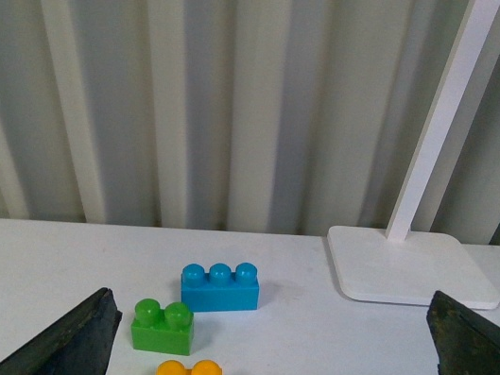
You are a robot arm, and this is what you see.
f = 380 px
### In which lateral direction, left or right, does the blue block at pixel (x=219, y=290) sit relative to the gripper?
Left

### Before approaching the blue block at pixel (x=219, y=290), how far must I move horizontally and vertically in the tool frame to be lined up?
25 mm to the left and 226 mm down

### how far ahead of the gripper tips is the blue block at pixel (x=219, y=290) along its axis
286 mm

